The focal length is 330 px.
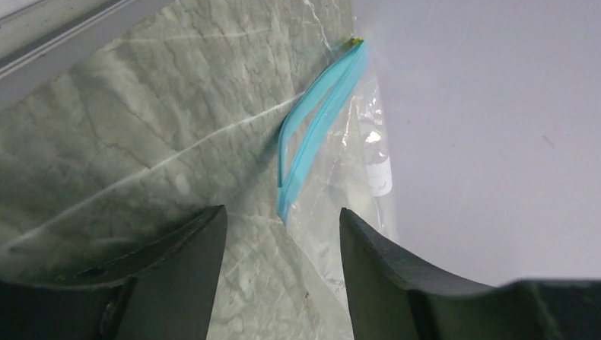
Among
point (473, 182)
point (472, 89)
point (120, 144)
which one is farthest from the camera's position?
point (473, 182)

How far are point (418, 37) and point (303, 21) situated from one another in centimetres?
16.3

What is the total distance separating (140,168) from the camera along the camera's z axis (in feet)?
0.349

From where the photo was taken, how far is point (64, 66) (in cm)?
8.0

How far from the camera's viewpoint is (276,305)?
0.242m

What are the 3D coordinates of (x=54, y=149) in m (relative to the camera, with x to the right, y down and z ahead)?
(-0.061, -0.005, 0.080)

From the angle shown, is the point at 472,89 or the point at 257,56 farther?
the point at 472,89

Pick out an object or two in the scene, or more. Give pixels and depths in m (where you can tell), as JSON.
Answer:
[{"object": "zip-top bag", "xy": [354, 181]}, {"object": "zipper", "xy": [309, 131]}, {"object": "tabletop", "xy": [126, 135], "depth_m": 0.100}]

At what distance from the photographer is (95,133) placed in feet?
0.295

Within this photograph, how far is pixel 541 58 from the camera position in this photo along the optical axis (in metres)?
0.306

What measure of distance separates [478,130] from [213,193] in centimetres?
34.1

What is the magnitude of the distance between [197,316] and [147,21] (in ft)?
0.311

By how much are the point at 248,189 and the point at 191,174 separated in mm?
50

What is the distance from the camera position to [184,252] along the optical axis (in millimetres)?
93

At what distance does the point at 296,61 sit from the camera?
216 millimetres

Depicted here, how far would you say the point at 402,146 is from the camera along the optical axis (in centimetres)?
43.0

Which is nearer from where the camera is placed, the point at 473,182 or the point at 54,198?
the point at 54,198

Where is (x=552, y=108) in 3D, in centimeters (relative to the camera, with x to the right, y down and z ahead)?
(25.6, -6.2, 33.4)
